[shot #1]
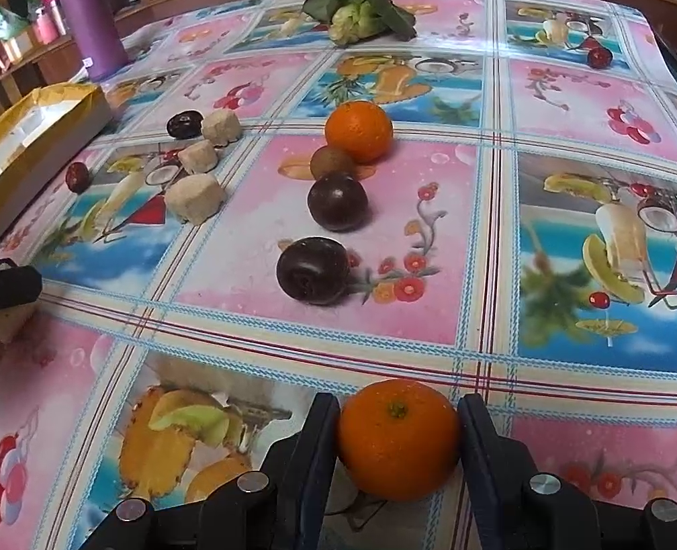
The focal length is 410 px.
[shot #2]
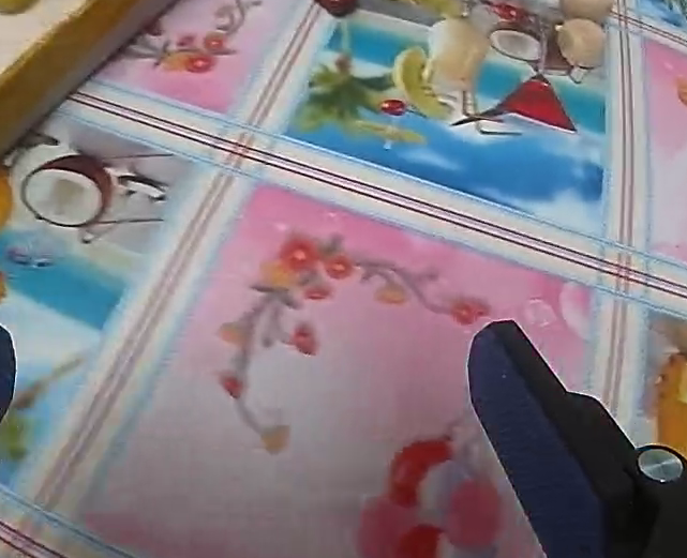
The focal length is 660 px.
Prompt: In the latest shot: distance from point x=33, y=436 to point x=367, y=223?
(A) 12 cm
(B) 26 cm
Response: (A) 12 cm

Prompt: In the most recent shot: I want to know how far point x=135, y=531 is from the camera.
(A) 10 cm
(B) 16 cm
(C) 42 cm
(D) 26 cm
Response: (B) 16 cm

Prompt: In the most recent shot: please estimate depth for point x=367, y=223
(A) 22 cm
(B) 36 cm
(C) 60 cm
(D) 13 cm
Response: (A) 22 cm

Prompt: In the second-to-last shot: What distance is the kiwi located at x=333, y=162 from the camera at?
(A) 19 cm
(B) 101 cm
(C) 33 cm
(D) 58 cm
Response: (A) 19 cm

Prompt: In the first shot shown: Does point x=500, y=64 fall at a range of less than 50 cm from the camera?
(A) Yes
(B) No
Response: (A) Yes

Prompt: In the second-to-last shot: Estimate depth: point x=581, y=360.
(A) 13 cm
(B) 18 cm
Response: (A) 13 cm

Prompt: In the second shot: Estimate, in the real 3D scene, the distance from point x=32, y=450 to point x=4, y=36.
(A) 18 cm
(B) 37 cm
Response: (A) 18 cm

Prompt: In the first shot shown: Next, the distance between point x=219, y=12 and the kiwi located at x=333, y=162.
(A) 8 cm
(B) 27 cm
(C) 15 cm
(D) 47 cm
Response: (D) 47 cm

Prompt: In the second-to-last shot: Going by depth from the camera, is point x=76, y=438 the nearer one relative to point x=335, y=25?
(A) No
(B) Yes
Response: (B) Yes

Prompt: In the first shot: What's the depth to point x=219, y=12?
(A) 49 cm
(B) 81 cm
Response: (A) 49 cm

